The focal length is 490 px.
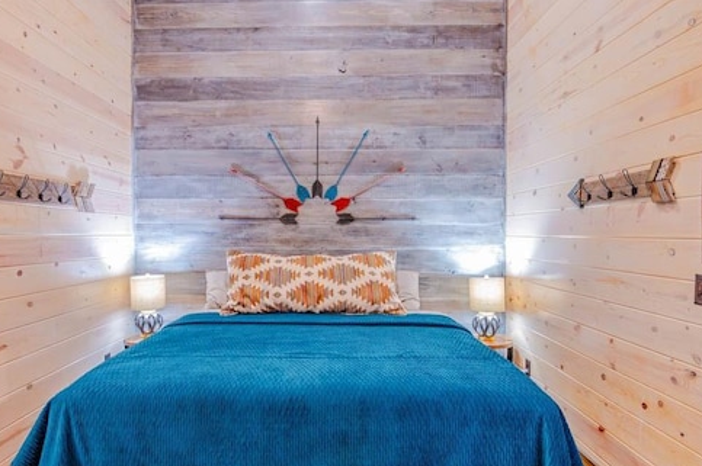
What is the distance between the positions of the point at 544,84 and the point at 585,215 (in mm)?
893

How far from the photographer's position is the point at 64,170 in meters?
2.53

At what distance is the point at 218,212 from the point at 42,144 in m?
1.23

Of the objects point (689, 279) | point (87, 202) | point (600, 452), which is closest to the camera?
point (689, 279)

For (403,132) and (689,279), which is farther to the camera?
(403,132)

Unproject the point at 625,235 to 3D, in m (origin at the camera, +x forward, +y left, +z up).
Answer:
(2.06, -1.12, -0.01)

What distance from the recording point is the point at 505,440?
1.56m

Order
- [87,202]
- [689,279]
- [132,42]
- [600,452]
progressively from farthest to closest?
[132,42]
[87,202]
[600,452]
[689,279]

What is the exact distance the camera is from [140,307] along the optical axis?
3.09 meters

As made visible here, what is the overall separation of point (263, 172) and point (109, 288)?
1.26 m

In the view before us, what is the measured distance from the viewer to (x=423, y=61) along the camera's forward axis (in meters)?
3.41

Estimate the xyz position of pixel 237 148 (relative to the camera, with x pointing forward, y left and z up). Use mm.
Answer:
(3387, 792, 586)

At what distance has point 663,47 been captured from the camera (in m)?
1.88

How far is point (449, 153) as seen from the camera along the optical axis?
3439mm

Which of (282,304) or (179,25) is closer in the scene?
(282,304)

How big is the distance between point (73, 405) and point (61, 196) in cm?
133

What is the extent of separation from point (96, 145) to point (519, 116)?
8.63ft

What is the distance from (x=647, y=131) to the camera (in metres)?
1.95

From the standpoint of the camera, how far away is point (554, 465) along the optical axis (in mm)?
1528

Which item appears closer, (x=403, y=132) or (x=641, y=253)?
(x=641, y=253)

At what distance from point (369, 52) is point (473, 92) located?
76cm

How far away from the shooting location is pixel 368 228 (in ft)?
11.2

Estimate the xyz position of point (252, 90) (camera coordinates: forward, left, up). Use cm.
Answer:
(338, 69, 99)
